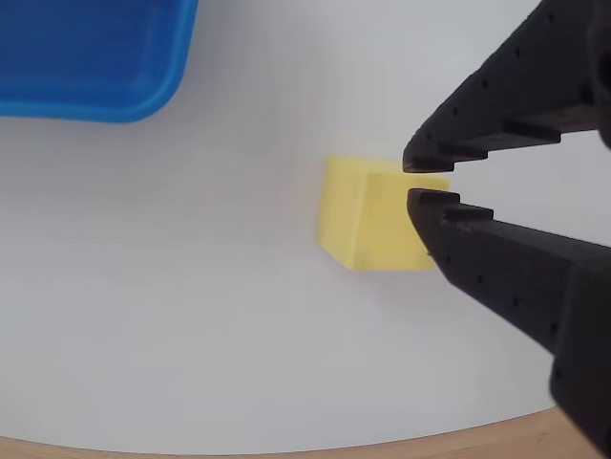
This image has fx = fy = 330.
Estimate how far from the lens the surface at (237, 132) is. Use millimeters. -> Estimated at 177 mm.
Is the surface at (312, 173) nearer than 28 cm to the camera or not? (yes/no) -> yes
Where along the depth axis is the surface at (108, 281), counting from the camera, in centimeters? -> It's roughly 17.9 cm from the lens.
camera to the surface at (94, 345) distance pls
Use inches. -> Approximately 7.2 in.
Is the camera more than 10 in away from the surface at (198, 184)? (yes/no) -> no
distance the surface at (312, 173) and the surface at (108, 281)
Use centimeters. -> I'd say 12.6 cm.
